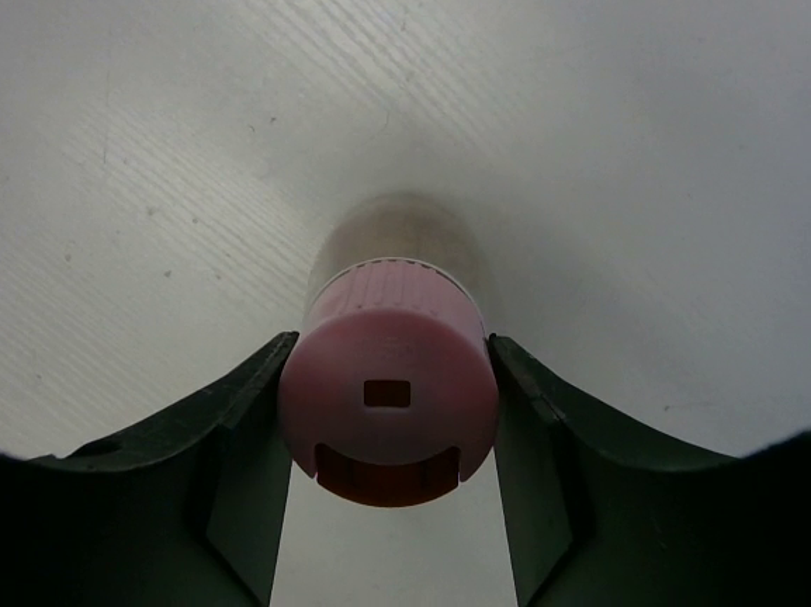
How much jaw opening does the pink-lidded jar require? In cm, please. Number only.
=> 3.9
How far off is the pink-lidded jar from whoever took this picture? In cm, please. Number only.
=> 11.4
